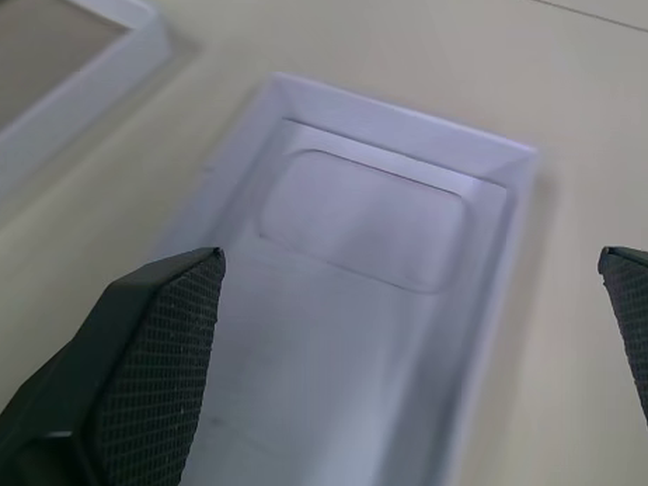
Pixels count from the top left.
Q: The spot at x=195, y=363 from the spot at x=516, y=259, distance (millimeters)?
A: ~137 millimeters.
Q: The spot at x=20, y=284 from the spot at x=386, y=299, distance (millimeters)?
A: ~130 millimeters.
Q: The spot at x=240, y=222 from the spot at x=501, y=392, distance (millimeters)?
A: ~108 millimeters.
Q: Identify the one closer to the camera: the spot at x=195, y=363 or the spot at x=386, y=299.
A: The spot at x=195, y=363.
Q: What distance is the spot at x=501, y=392 from the camera at (millimeters)?
A: ~166 millimeters.
